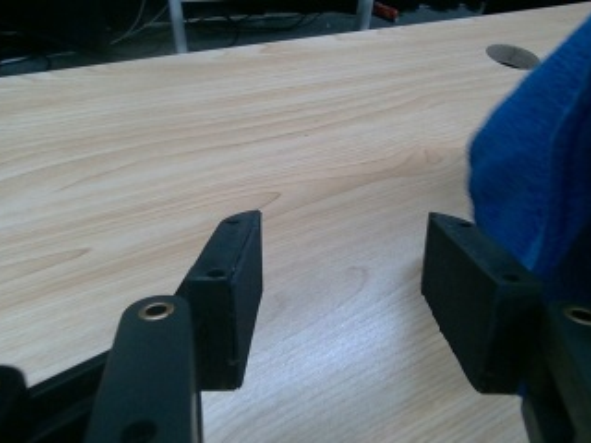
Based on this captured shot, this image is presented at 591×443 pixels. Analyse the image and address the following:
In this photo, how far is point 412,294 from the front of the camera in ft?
0.60

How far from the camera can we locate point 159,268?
0.19 meters

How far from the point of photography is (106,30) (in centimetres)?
125.4

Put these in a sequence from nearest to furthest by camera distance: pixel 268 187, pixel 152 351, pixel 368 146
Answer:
pixel 152 351
pixel 268 187
pixel 368 146

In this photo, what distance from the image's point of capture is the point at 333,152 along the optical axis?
0.826 feet

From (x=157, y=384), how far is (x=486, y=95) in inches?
13.11

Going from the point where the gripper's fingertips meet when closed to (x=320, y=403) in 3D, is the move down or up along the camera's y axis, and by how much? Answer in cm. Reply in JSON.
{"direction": "down", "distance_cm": 6.1}

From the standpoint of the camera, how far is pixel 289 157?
0.24 meters

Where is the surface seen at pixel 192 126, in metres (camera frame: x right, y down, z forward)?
(-0.066, -0.062, 0.261)

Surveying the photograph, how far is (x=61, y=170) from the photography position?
0.739 ft

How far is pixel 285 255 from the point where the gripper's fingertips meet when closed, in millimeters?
85

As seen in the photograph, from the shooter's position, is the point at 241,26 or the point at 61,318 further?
the point at 241,26

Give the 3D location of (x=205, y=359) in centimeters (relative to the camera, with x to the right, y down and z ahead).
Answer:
(-1.7, 2.7, 7.8)

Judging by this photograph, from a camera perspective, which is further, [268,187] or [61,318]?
[268,187]

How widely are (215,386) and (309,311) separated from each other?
9.8cm

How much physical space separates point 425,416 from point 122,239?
155mm

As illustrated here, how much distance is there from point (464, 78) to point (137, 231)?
0.925 ft

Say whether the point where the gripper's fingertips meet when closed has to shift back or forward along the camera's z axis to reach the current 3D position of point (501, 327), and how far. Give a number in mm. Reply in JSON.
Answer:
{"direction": "back", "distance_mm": 42}

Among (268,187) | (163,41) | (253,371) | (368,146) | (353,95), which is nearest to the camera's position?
(253,371)

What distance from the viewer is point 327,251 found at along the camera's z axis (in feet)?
0.65

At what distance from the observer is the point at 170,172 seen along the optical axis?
0.23m

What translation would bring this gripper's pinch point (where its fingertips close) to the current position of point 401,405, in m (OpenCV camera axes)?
(0.028, 0.063, 0.038)

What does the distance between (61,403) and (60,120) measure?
24.3 cm

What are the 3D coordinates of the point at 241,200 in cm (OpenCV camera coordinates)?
(-2.9, -1.2, 21.9)

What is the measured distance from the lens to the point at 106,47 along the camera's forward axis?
1281mm

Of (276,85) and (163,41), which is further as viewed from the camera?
(163,41)

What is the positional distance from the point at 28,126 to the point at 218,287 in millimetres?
243
